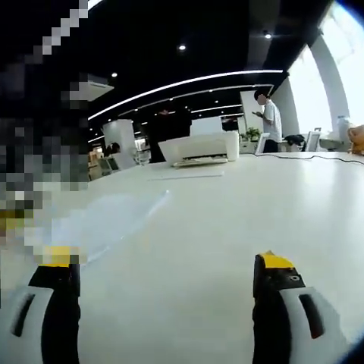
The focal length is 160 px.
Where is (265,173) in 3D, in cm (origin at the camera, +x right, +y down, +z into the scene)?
(26.3, -2.8, 45.8)

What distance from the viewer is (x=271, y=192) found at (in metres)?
0.301

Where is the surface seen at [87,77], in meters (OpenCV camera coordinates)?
(-1.737, -2.043, 2.168)

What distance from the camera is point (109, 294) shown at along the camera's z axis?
10.8 centimetres

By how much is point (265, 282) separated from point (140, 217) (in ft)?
0.788

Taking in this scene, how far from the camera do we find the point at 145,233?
0.219 metres

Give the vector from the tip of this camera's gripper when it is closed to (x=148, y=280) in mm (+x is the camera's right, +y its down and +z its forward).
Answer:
(-29, 36, 1)

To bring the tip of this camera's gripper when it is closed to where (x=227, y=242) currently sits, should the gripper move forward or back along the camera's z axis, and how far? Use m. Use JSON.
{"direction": "forward", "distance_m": 0.045}

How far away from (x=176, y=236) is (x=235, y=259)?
3.43 inches

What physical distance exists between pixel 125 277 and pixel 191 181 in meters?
0.388

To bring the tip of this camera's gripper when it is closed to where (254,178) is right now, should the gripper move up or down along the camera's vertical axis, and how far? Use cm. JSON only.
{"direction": "up", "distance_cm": 7.0}

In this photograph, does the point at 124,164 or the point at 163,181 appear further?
the point at 124,164

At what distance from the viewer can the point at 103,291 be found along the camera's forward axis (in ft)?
0.363

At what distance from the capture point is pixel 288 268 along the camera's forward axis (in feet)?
0.232

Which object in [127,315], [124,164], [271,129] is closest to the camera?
[127,315]

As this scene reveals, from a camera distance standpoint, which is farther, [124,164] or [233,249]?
[124,164]

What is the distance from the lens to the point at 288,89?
3220 mm

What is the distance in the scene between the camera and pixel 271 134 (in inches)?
89.60

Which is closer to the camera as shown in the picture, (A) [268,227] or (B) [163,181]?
(A) [268,227]

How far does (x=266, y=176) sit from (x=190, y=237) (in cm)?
33.1

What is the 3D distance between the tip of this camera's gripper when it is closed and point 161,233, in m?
0.092

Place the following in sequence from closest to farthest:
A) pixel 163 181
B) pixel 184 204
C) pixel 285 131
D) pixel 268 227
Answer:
pixel 268 227, pixel 184 204, pixel 163 181, pixel 285 131

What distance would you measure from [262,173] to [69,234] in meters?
0.529

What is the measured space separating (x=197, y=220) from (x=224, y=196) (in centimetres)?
11.0

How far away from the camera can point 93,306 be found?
0.299ft

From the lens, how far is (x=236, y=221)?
8.51 inches

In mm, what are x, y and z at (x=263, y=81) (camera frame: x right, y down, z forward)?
(2806, -3272, 4025)
